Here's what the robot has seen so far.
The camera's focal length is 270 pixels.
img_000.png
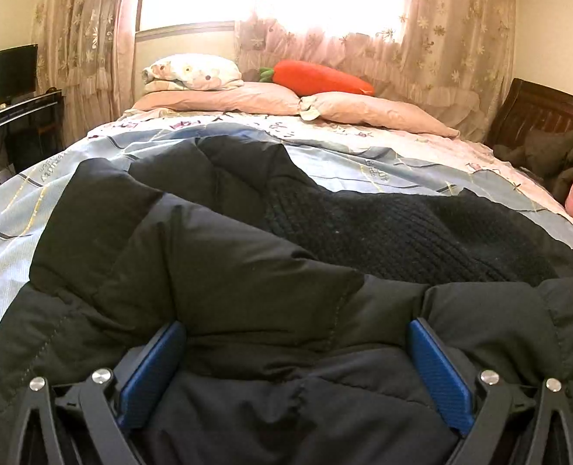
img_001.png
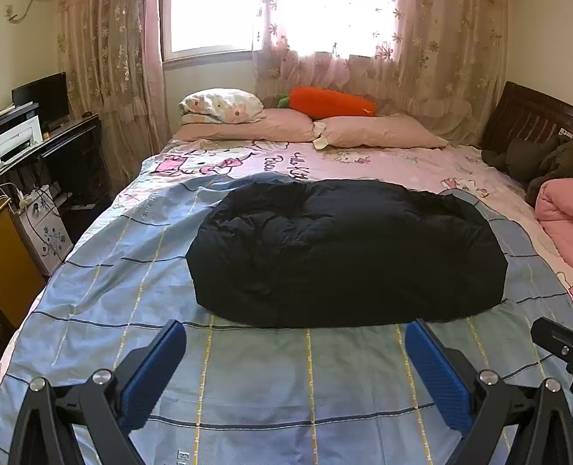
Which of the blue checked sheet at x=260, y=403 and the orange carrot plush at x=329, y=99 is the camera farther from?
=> The orange carrot plush.
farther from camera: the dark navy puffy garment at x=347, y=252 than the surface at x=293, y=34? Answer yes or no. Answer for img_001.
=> No.
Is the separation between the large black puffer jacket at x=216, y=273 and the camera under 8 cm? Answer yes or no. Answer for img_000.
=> No.
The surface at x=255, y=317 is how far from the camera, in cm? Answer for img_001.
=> 39.7 cm.
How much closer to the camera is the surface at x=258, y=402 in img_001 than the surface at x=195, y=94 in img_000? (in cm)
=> 55.1 cm.
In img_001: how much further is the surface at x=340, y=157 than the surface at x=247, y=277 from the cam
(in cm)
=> 62.5 cm.
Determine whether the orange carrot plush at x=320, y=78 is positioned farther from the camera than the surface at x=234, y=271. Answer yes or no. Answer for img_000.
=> Yes.
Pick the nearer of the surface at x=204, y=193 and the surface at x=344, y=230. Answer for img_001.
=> The surface at x=344, y=230.
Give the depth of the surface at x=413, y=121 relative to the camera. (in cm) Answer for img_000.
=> 93.9 cm.
